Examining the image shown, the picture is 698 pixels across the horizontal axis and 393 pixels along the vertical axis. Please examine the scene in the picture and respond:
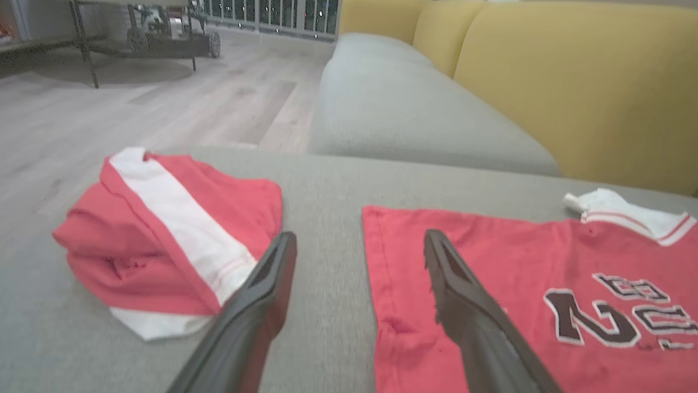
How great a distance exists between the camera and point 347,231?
1.053 ft

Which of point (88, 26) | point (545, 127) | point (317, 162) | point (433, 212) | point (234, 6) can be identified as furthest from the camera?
point (234, 6)

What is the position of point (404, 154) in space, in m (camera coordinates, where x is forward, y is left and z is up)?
(0.666, -0.113, 0.086)

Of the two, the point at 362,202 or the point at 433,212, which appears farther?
the point at 362,202

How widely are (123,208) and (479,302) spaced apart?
26.6 cm

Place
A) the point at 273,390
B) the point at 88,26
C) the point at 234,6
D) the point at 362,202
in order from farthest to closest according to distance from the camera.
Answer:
the point at 234,6 → the point at 88,26 → the point at 362,202 → the point at 273,390

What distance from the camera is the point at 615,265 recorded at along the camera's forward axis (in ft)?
1.022

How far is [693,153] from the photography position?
641 millimetres

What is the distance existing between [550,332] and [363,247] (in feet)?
0.528

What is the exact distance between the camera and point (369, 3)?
2506 mm

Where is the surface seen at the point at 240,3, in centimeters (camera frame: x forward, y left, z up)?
(345.6, 117.3, 208.7)

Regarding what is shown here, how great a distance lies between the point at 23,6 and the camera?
1.697m

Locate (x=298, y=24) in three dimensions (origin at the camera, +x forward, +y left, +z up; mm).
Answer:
(3544, 560, 1903)

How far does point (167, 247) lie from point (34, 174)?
1182mm

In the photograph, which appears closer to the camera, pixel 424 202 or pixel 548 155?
pixel 424 202

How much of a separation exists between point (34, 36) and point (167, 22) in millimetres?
874

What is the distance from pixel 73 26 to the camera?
6.746 feet

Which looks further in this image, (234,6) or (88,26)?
(234,6)

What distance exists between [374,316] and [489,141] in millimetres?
593

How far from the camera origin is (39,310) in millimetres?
228

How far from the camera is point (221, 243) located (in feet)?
0.752

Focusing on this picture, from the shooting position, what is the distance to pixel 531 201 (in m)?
0.417

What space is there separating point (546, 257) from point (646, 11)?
69.7 centimetres
